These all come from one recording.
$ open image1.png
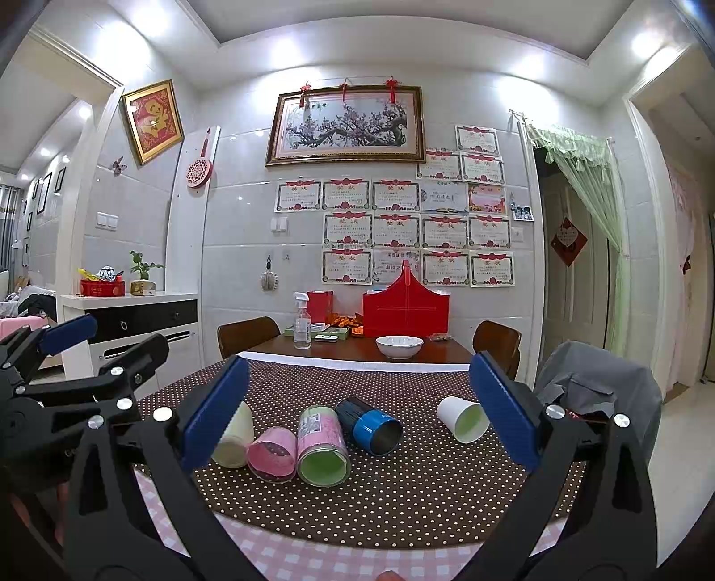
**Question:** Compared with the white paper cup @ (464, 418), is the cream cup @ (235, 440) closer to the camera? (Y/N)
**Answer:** Y

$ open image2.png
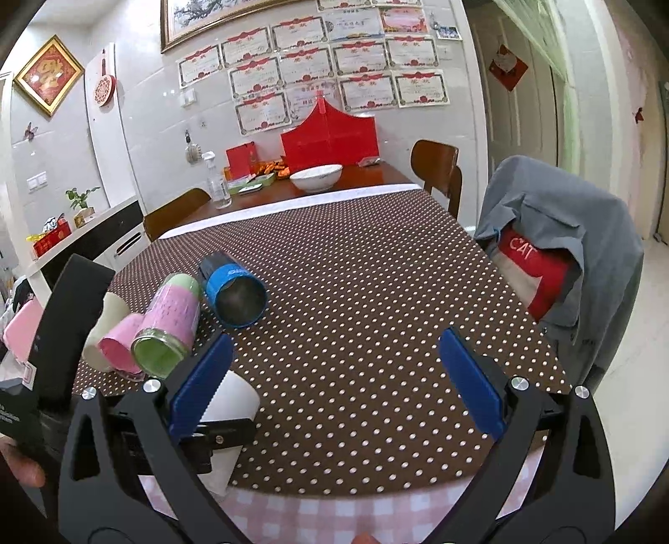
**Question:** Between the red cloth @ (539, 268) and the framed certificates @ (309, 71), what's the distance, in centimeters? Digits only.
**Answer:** 126.5

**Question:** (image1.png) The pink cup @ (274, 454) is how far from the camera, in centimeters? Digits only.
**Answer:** 28.9

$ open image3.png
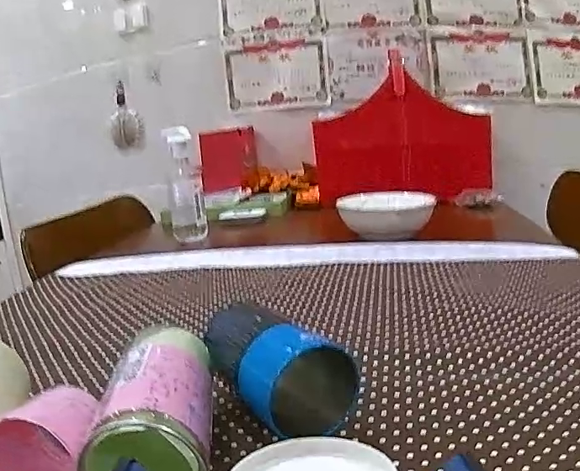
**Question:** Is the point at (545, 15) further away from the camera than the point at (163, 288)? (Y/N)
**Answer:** Y

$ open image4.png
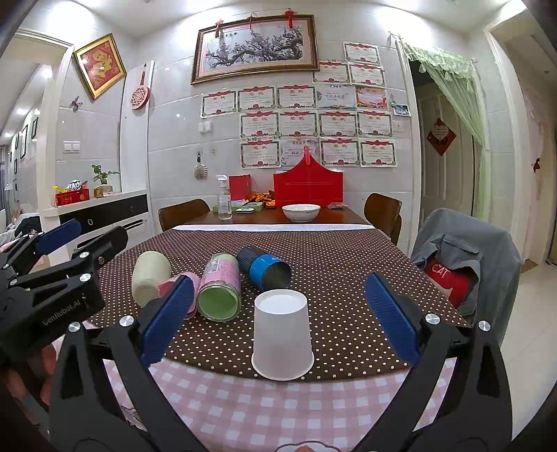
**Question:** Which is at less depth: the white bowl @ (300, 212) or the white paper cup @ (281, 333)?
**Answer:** white paper cup

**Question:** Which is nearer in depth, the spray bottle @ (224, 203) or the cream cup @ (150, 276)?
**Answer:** cream cup

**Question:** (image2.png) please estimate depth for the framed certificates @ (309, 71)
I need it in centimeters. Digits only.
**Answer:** 103.8

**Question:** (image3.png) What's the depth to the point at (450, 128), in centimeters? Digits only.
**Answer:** 113.9

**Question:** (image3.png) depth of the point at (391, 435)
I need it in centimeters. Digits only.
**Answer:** 30.8

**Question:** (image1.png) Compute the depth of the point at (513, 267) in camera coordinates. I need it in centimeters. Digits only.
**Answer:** 143.2

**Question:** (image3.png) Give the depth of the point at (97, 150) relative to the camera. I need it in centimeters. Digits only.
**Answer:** 152.0

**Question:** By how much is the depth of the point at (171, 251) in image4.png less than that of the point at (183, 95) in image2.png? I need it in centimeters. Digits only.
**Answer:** 46.4

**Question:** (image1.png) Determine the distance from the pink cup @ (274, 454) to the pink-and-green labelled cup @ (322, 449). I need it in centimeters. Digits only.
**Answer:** 6.6

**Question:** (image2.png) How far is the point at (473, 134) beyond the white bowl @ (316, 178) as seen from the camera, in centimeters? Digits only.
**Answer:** 42.9

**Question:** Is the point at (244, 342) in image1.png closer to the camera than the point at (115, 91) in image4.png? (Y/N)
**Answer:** Y

